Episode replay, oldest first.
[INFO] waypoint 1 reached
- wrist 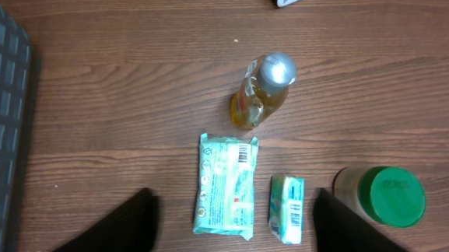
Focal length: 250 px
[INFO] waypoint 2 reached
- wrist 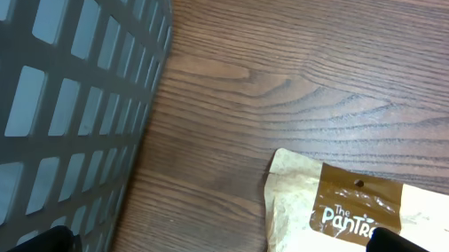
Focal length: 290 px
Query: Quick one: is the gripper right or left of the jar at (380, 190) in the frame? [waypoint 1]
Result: left
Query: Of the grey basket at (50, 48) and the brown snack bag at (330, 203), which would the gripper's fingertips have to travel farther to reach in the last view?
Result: the brown snack bag
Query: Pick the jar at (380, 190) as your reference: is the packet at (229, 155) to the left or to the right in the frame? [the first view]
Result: left
